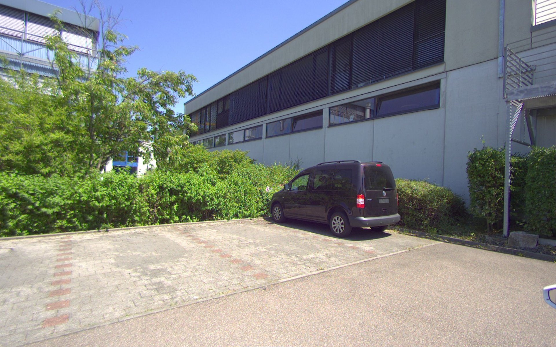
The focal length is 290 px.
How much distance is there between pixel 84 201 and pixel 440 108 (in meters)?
11.1

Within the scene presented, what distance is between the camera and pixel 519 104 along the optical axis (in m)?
7.04

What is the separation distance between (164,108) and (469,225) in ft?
37.1

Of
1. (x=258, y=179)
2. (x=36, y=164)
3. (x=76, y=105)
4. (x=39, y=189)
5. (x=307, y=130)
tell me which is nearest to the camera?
(x=39, y=189)

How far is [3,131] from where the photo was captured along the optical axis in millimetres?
6639

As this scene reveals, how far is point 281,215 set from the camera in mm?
9023

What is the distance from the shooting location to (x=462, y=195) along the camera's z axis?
9170mm

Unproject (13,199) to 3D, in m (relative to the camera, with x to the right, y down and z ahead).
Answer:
(-5.95, 0.50, 6.37)

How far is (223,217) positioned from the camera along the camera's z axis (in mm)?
9243

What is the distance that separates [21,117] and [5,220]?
233 cm

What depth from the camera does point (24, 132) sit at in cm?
680

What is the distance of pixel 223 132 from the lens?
2417 cm

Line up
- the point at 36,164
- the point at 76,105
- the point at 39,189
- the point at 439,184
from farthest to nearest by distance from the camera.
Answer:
the point at 439,184 > the point at 76,105 > the point at 36,164 > the point at 39,189

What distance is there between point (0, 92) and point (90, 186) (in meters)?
3.07

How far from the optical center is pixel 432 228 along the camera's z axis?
727 centimetres

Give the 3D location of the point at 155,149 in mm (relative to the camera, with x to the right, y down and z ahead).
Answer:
(-4610, -938, 10554)

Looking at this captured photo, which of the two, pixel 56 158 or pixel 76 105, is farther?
pixel 76 105

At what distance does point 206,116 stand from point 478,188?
24936 mm

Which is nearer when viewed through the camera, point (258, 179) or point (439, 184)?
point (439, 184)

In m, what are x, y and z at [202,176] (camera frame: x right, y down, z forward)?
(-2.44, 0.04, 9.02)

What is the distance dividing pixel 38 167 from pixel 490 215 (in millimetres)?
10989

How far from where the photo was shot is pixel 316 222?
887cm

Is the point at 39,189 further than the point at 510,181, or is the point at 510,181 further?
the point at 510,181
